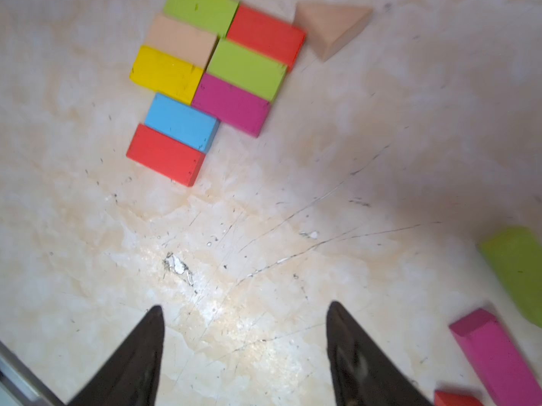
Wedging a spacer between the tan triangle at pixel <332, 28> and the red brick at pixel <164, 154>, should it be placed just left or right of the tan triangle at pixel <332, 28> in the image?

left

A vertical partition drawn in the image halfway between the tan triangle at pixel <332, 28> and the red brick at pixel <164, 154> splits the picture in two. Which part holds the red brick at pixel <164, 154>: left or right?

left

